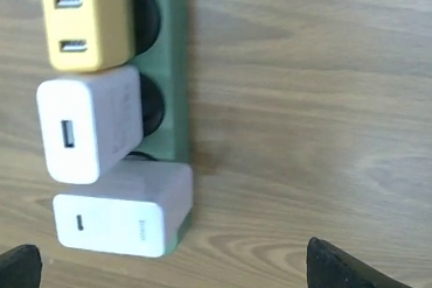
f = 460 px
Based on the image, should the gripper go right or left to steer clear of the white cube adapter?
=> right
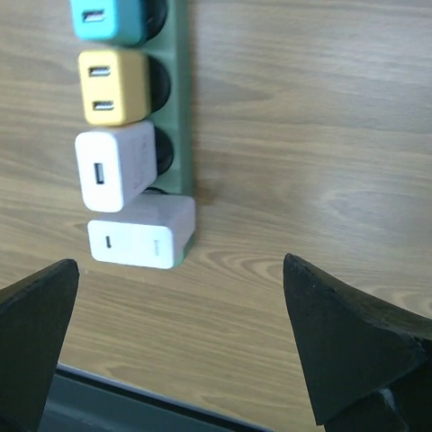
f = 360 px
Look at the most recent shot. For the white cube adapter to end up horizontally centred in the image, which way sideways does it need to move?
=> right
